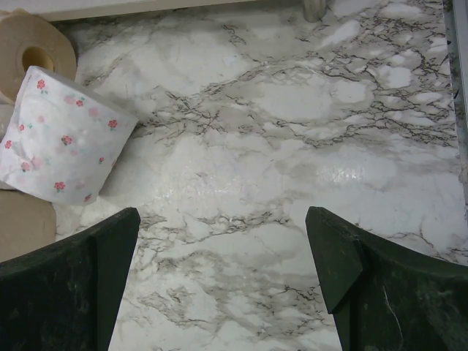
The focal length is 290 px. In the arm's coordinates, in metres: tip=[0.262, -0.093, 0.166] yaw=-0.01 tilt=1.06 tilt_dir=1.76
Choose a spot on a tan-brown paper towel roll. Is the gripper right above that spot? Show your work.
Tan-brown paper towel roll: pixel (31, 42)
Going straight down, the gripper lands at: (276, 215)
Gap right in the picture: about -0.277 m
Gap up in the picture: about 0.208 m
Picture right, in the arm's axes = (cos(yaw), sin(yaw)) = (cos(-0.01), sin(-0.01)) = (1.000, -0.010)
Picture up, in the arm's axes = (-sin(yaw), cos(yaw)) = (0.010, 1.000)
Move = gap right * picture right + gap up * picture up = -0.277 * (1.000, -0.010) + 0.208 * (0.010, 1.000) = (-0.275, 0.211) m
Target = tip + move = (0.262, -0.093) + (-0.275, 0.211) = (-0.013, 0.118) m
Length of the move = sqrt((-0.275)^2 + 0.211^2) = 0.347 m
Lined up (within 0.02 m)? 0.347 >= 0.02, so no
